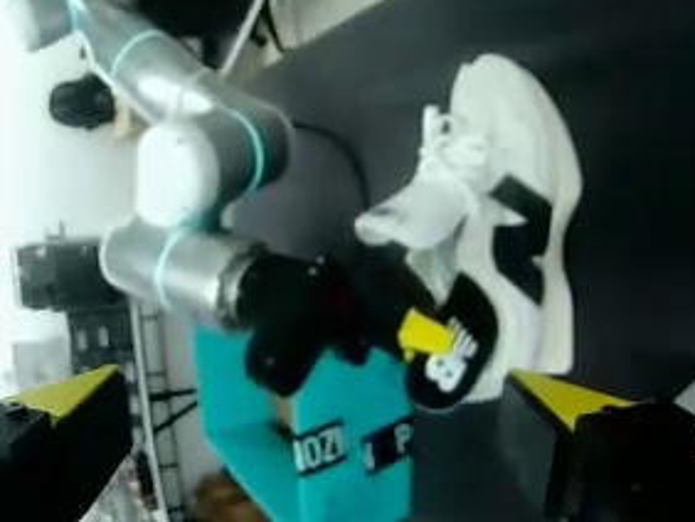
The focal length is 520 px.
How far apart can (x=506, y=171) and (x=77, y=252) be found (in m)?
2.672

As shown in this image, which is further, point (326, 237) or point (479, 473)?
point (326, 237)

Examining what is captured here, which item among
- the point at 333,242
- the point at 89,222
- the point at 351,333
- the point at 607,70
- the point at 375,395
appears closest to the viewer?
the point at 607,70

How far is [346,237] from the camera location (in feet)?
2.357

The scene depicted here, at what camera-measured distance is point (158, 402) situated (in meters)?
3.301

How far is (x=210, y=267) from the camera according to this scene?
0.461 m

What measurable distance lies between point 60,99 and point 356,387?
9.667ft

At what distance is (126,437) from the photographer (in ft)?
0.363

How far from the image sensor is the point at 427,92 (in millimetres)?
543

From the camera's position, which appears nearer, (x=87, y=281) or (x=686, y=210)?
(x=686, y=210)

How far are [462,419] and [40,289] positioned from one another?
259.5 cm

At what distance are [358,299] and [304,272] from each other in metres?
0.051

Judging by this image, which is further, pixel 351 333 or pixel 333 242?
pixel 333 242

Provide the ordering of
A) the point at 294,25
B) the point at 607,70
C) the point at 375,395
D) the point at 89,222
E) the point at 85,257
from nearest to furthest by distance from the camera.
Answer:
the point at 607,70 < the point at 375,395 < the point at 294,25 < the point at 85,257 < the point at 89,222

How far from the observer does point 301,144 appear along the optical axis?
0.801 metres

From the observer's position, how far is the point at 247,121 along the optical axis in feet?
1.557

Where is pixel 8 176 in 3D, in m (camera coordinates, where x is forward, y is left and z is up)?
(2.651, 2.054, 0.450)

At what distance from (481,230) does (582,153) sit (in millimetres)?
111

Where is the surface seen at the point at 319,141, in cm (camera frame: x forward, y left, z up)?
(75.3, 4.2, 17.6)

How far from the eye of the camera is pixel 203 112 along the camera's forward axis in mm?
459

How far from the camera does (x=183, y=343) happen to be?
3.385m

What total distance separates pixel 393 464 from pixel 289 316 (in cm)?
31.0

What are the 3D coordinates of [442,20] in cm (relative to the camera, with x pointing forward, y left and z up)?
(50.4, -10.4, 25.2)
